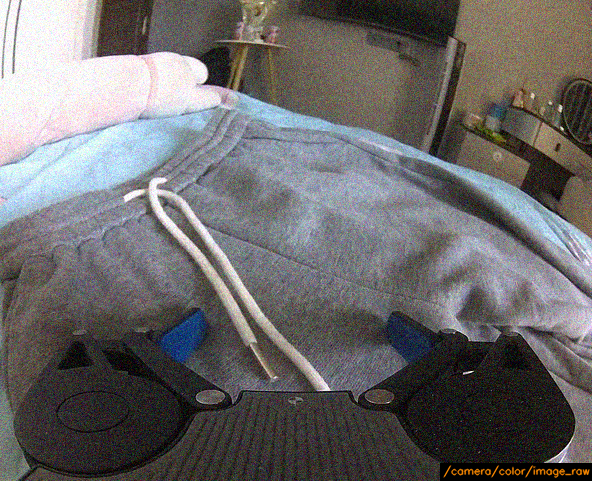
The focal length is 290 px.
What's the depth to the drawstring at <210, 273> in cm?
Estimated at 15.6 cm.
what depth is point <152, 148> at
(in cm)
32.3 cm from the camera.
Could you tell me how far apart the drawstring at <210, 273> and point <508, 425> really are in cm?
The distance is about 15.2 cm.
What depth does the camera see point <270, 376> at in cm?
11.4 cm, roughly.
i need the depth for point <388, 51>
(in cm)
Point <388, 51> sits about 142.2 cm away.
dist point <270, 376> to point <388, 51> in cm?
The distance is about 188.0 cm.
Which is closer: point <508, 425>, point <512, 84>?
That would be point <508, 425>.
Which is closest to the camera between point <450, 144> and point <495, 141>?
I'd say point <495, 141>.
